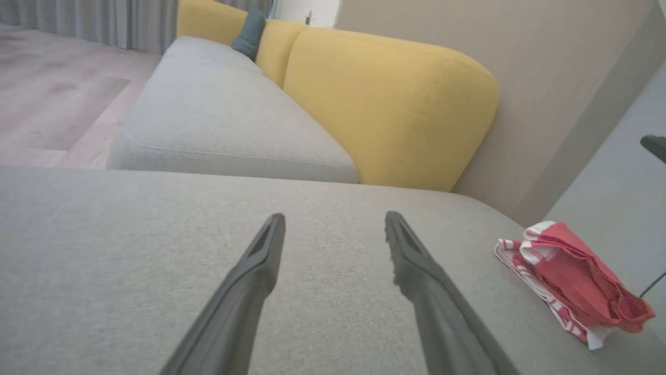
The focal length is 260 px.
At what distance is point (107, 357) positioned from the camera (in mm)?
148

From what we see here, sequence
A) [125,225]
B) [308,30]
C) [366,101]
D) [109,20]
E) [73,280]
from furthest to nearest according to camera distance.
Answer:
1. [109,20]
2. [308,30]
3. [366,101]
4. [125,225]
5. [73,280]

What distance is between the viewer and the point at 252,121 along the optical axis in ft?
2.111

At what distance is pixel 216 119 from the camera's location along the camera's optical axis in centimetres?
59.5

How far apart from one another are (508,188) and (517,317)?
0.528m

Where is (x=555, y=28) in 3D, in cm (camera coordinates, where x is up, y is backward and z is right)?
(43.2, -60.9, 56.7)

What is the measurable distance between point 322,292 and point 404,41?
77.5cm

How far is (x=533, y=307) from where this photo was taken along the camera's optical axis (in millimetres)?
320

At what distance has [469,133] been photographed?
2.262 feet

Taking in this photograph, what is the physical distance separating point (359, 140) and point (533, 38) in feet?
1.765

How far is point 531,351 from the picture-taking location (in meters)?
0.259

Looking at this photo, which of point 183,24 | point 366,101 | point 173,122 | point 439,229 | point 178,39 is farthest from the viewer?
point 183,24

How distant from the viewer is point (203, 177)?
1.183 feet

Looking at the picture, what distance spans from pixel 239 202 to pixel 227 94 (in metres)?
0.622

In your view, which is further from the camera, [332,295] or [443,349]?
[332,295]

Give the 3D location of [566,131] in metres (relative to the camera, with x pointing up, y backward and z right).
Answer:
(0.163, -0.594, 0.567)

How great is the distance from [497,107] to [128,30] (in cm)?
365.4

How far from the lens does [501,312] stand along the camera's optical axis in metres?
0.290

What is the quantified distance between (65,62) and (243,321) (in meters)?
2.742

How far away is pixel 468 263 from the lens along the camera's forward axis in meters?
0.351

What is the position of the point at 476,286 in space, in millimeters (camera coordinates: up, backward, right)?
(-110, -313, 179)

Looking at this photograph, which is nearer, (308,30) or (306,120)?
(306,120)

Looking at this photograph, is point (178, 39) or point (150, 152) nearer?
point (150, 152)
